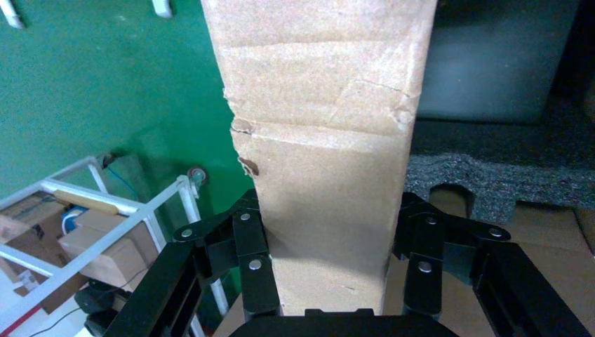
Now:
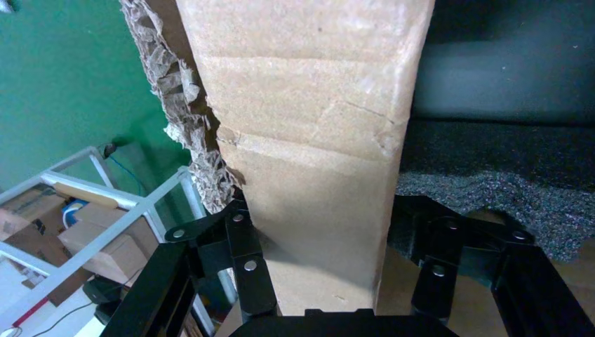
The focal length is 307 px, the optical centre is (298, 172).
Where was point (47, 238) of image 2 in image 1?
[44, 244]
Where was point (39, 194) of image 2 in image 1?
[39, 201]
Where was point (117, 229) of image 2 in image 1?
[118, 233]
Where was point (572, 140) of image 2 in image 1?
[508, 133]
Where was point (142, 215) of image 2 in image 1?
[142, 220]
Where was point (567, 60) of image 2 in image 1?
[502, 76]
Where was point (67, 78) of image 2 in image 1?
[70, 91]
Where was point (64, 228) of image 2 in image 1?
[63, 234]
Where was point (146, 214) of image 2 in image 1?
[145, 220]
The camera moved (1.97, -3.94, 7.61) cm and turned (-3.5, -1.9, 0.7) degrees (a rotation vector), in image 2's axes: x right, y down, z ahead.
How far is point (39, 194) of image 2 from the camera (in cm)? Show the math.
Same point in image 1: (39, 201)
Lens distortion: small
Without the rotation = (39, 201) rotated by (3.5, 1.9, -0.7) degrees = (57, 185)
Parallax in x = 57 − 39 = 18 px
Pixels from centre = 57 − 298 = -241 px
Depth = (focal length × move right − pixels from centre × move ahead) / parallax = (307 × 1.97 − (-241) × 7.61) / 18 = (604.79 − (-1834.01)) / 18 = 2438.8 / 18 = 135.5 cm
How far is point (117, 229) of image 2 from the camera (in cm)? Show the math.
Same point in image 1: (118, 233)
Lens distortion: small
Without the rotation = (118, 233) rotated by (3.5, 1.9, -0.7) degrees = (134, 215)
Parallax in x = 134 − 117 = 17 px
Pixels from centre = 134 − 298 = -164 px
Depth = (focal length × move right − pixels from centre × move ahead) / parallax = (307 × 1.97 − (-164) × 7.61) / 17 = (604.79 − (-1248.04)) / 17 = 1852.83 / 17 = 109.0 cm
